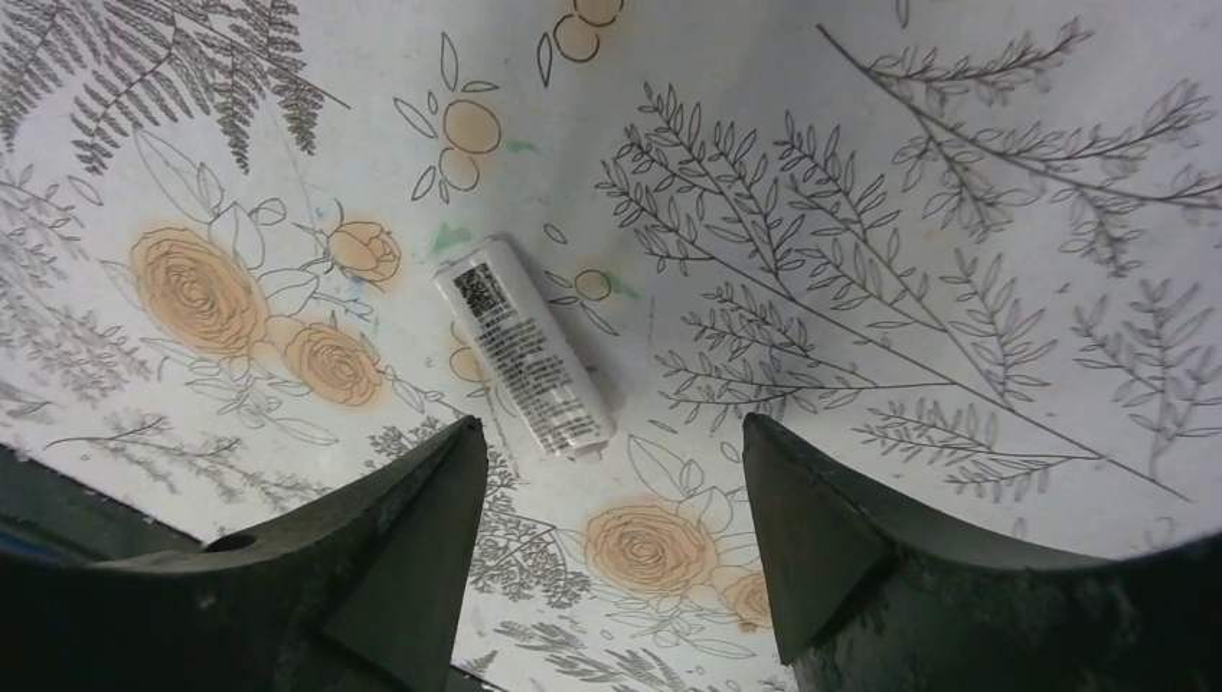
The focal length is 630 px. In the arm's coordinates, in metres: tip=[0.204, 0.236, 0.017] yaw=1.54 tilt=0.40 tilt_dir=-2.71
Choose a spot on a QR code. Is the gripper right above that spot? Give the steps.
QR code: at (477, 284)
Going straight down, the gripper lands at: (623, 398)
Offset right in the picture ~ -0.035 m
Offset up in the picture ~ 0.031 m
Picture right, in the arm's axes = (cos(yaw), sin(yaw)) = (cos(1.54), sin(1.54)) = (0.031, 1.000)
Picture up, in the arm's axes = (-sin(yaw), cos(yaw)) = (-1.000, 0.031)
Move = offset right * picture right + offset up * picture up = -0.035 * (0.031, 1.000) + 0.031 * (-1.000, 0.031) = (-0.032, -0.034) m
New position = tip + move = (0.204, 0.236) + (-0.032, -0.034) = (0.172, 0.202) m
Length of the move = sqrt((-0.032)**2 + (-0.034)**2) = 0.047 m
Lined up (within 0.02 m)? 0.047 >= 0.02, so no
